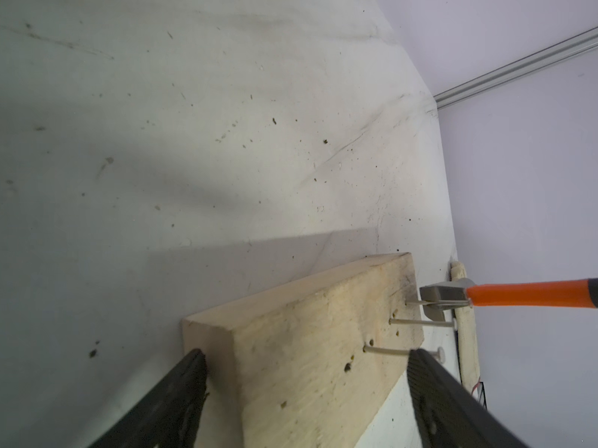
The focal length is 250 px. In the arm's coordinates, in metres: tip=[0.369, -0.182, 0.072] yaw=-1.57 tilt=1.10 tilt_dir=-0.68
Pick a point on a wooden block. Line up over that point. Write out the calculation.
Wooden block: at (309, 333)
Going straight down, the gripper lands at: (288, 359)
Gap right in the picture ≈ 0.013 m
Gap up in the picture ≈ 0.008 m
Picture right, in the arm's axes = (cos(yaw), sin(yaw)) = (cos(-1.57), sin(-1.57)) = (0.001, -1.000)
Picture up, in the arm's axes = (-sin(yaw), cos(yaw)) = (1.000, 0.001)
Move = gap right × picture right + gap up × picture up = 0.013 × (0.001, -1.000) + 0.008 × (1.000, 0.001) = (0.008, -0.013) m
New position = tip + move = (0.369, -0.182) + (0.008, -0.013) = (0.377, -0.195) m
Length of the move = √(0.008² + (-0.013)²) = 0.015 m
Lined up already (within 0.02 m)? 0.015 < 0.02, so yes
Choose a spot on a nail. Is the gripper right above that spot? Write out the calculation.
Nail: at (413, 301)
Going straight down, the gripper lands at: (288, 359)
Gap right in the picture ≈ 0.158 m
Gap up in the picture ≈ 0.021 m
Picture right, in the arm's axes = (cos(yaw), sin(yaw)) = (cos(-1.57), sin(-1.57)) = (0.001, -1.000)
Picture up, in the arm's axes = (-sin(yaw), cos(yaw)) = (1.000, 0.001)
Move = gap right × picture right + gap up × picture up = 0.158 × (0.001, -1.000) + 0.021 × (1.000, 0.001) = (0.021, -0.158) m
New position = tip + move = (0.369, -0.182) + (0.021, -0.158) = (0.390, -0.340) m
Length of the move = √(0.021² + (-0.158)²) = 0.159 m
Lined up (within 0.02 m)? 0.159 ≥ 0.02, so no
